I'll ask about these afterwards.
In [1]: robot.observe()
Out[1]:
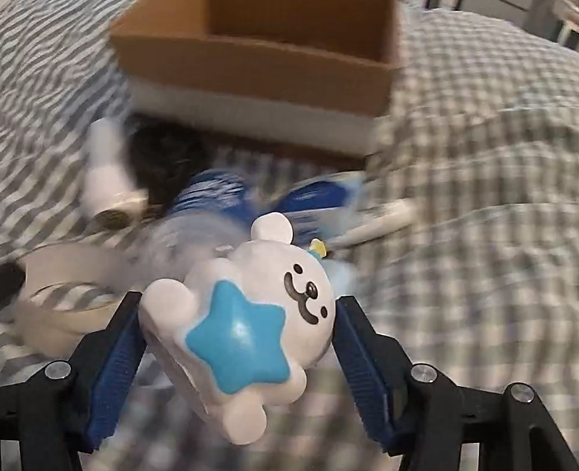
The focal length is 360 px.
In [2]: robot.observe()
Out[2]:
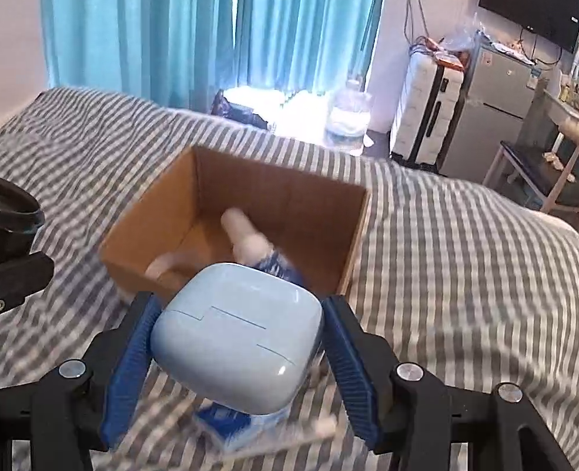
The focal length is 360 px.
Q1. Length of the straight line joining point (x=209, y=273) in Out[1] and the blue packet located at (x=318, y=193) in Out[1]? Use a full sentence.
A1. The Euclidean distance from point (x=209, y=273) in Out[1] to the blue packet located at (x=318, y=193) in Out[1] measures 0.144 metres.

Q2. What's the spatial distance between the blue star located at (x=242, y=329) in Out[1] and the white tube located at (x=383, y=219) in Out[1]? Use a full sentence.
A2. The 3D distance between the blue star located at (x=242, y=329) in Out[1] and the white tube located at (x=383, y=219) in Out[1] comes to 0.172 metres.

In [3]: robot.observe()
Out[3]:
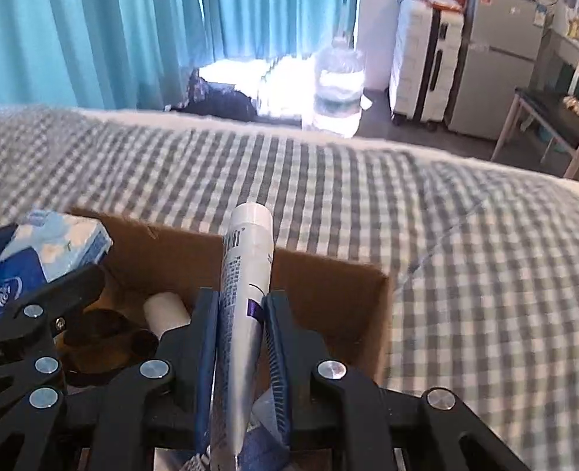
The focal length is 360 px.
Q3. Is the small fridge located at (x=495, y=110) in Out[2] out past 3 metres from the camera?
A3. No.

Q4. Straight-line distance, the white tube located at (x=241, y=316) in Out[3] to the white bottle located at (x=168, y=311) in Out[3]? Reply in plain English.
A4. Straight-line distance, the white tube located at (x=241, y=316) in Out[3] to the white bottle located at (x=168, y=311) in Out[3]: 0.163 metres.

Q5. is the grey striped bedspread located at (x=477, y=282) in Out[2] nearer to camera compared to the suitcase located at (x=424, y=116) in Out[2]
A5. Yes.

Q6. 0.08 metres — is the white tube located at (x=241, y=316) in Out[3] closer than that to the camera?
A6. No.

